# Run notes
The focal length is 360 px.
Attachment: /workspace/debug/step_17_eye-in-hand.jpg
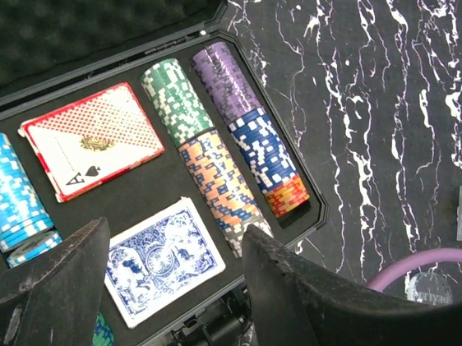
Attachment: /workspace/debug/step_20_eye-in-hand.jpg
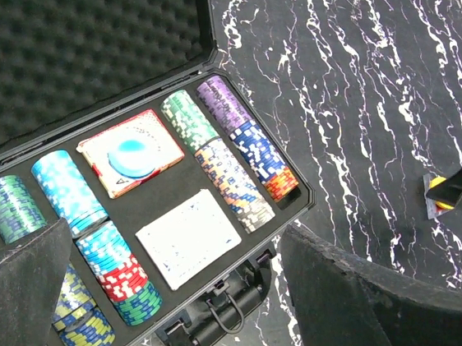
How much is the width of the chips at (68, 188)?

3.8 centimetres

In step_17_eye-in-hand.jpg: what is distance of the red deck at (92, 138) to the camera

27.4 centimetres

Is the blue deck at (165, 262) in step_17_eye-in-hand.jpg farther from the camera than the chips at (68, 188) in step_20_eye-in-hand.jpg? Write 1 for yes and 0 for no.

0

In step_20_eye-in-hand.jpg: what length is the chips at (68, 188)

7.9 centimetres

